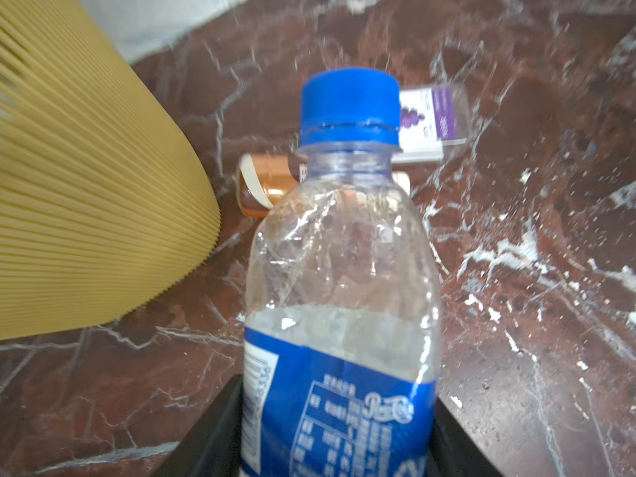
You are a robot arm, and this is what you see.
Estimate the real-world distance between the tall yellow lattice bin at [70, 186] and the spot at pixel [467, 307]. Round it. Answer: approx 12 in
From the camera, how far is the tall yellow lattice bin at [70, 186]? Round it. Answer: The depth is 5 in.
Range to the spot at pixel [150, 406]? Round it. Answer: 11 in from the camera.
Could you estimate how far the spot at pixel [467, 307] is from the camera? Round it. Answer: Somewhere near 10 in.
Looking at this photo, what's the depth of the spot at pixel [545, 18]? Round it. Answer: 12 in or so.
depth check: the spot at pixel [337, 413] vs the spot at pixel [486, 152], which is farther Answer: That would be the spot at pixel [486, 152].
